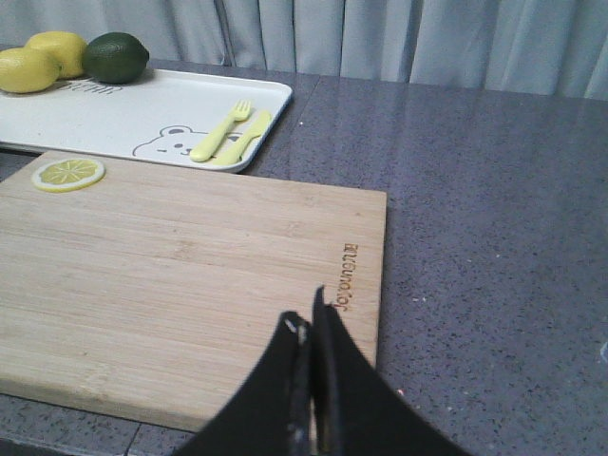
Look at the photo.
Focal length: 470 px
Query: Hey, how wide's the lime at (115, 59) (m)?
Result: 0.085m
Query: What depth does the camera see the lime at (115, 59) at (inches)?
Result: 24.7in
